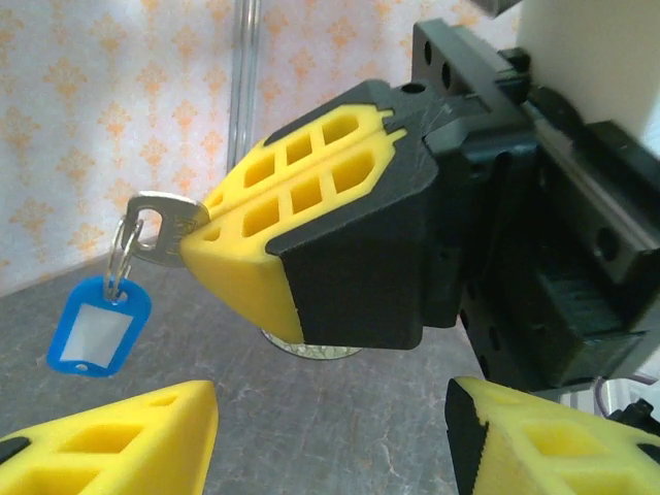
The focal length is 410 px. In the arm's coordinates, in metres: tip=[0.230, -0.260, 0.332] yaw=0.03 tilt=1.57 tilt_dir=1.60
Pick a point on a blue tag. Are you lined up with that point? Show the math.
Blue tag: pixel (97, 332)
Where the gripper would land, going straight down: below the picture
Offset right in the picture ≈ -0.064 m
Offset up in the picture ≈ 0.021 m
Picture right, in the arm's axes = (cos(yaw), sin(yaw)) = (cos(0.03), sin(0.03)) = (1.000, 0.030)
Picture up, in the arm's axes = (-sin(yaw), cos(yaw)) = (-0.030, 1.000)
Move = offset right * picture right + offset up * picture up = -0.064 * (1.000, 0.030) + 0.021 * (-0.030, 1.000) = (-0.065, 0.019) m
New position = tip + move = (0.230, -0.260) + (-0.065, 0.019) = (0.165, -0.241) m
Distance to move = sqrt((-0.065)^2 + 0.019^2) = 0.068 m
Lined up (within 0.02 m)? 0.068 >= 0.02, so no
